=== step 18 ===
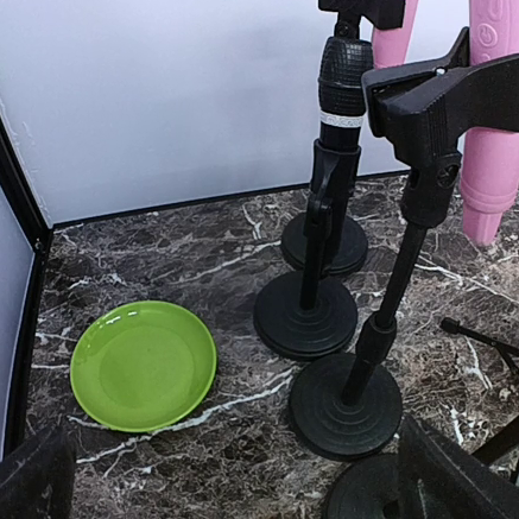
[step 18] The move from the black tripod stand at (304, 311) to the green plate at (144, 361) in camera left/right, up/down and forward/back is 6.5 inches left, 2.0 inches down and 0.5 inches back.
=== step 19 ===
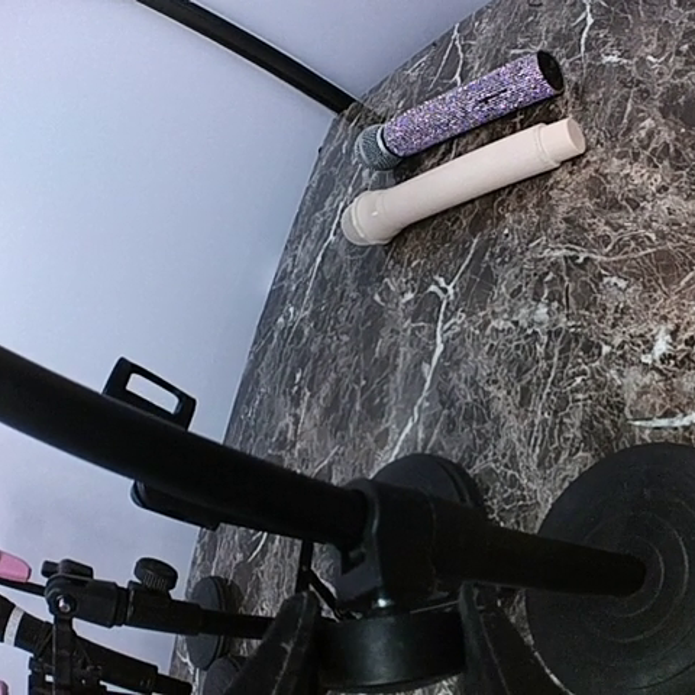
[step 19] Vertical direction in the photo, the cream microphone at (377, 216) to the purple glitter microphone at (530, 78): up.
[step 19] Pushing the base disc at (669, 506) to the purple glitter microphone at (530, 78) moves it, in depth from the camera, farther
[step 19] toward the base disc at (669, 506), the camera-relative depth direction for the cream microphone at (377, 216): closer
